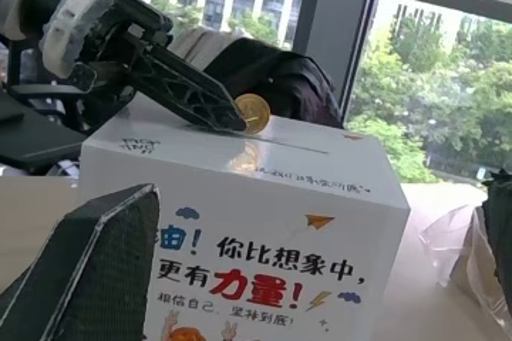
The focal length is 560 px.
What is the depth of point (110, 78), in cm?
32.1
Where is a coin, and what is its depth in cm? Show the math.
Location: (252, 104)
Endpoints: (248, 94), (260, 130)
Size in the image = √((260 − 248)² + (130 − 94)²) = 38 px
True size ≈ 2.4 cm
Distance from the camera = focal length × true size ÷ size in the image = 560 × 2.4 ÷ 38 = 35.4 cm
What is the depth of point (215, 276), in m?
0.30
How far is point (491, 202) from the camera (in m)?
0.10
